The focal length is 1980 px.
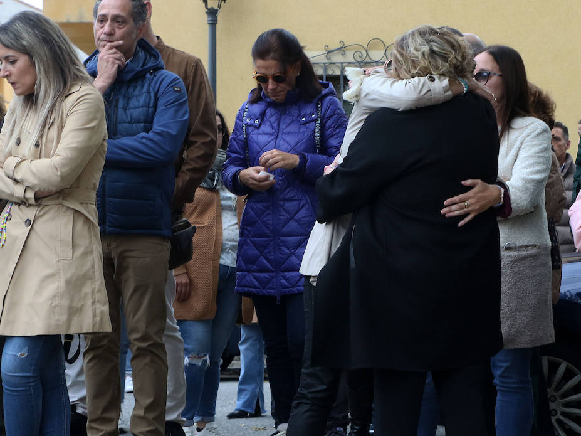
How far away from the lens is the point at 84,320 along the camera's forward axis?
8032 mm

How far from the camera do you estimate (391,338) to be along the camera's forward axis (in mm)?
6876

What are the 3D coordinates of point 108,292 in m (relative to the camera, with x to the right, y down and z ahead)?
(-0.88, 0.36, 9.53)

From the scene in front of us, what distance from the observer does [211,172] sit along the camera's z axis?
13.2 metres

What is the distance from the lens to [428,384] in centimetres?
899

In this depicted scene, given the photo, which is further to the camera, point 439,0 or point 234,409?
point 439,0

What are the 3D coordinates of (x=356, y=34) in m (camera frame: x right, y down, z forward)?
(0.78, -2.14, 23.08)

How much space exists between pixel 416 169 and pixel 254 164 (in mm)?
3775

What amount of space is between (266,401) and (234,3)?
798 cm

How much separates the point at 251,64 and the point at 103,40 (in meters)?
14.0

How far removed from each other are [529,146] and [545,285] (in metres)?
0.63

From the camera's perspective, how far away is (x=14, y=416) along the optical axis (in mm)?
8030

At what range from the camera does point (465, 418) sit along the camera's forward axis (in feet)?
23.2

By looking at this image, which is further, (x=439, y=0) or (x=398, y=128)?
(x=439, y=0)

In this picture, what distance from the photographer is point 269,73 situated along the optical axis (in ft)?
34.1

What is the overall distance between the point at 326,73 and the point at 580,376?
40.9 ft

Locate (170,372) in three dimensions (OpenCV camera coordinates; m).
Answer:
(-0.65, 0.84, 10.73)

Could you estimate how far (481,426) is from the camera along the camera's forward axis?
23.2ft

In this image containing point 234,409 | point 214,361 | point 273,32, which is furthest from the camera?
point 234,409

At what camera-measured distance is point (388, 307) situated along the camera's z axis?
6891 millimetres

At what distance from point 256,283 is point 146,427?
1350mm

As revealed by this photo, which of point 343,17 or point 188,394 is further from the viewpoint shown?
point 343,17

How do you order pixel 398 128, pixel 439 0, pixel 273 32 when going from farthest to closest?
pixel 439 0
pixel 273 32
pixel 398 128
